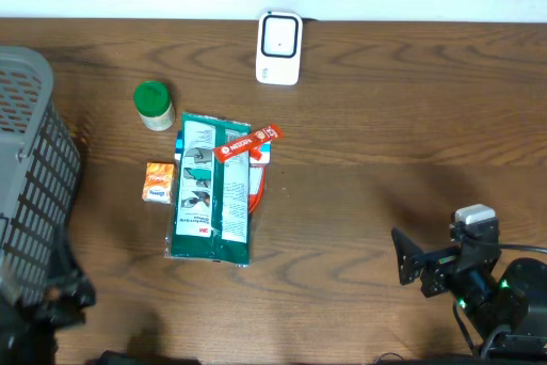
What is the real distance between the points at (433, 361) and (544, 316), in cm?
26.6
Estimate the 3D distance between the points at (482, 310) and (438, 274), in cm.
6.7
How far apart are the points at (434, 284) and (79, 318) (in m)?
0.44
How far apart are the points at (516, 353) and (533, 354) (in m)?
0.02
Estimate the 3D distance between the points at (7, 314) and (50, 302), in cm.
3.7
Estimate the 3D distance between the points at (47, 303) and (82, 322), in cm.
5.5
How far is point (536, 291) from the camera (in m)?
0.52
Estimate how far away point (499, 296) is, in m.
0.55
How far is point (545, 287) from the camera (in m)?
0.52
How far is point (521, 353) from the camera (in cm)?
56.0
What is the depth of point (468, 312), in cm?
61.0
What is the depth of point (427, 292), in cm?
65.6
